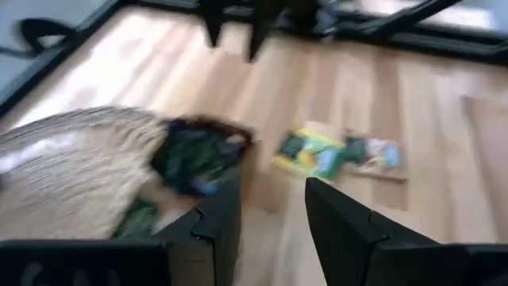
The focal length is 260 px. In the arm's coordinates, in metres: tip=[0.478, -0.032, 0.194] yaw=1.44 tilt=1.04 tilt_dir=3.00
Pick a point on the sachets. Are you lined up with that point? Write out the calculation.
Sachets: at (318, 152)
Where the gripper would land if it went straight down: (262, 281)
Gap right in the picture ~ 0.072 m
Gap up in the picture ~ 0.145 m
Picture right, in the arm's axes = (cos(yaw), sin(yaw)) = (cos(1.44), sin(1.44)) = (0.130, 0.991)
Picture up, in the arm's axes = (-sin(yaw), cos(yaw)) = (-0.991, 0.130)
Move = gap right * picture right + gap up * picture up = 0.072 * (0.130, 0.991) + 0.145 * (-0.991, 0.130) = (-0.134, 0.090) m
Target = tip + move = (0.478, -0.032) + (-0.134, 0.090) = (0.344, 0.058) m
Length of the move = sqrt((-0.134)**2 + 0.090**2) = 0.161 m
Lined up (within 0.02 m)? 0.161 >= 0.02, so no
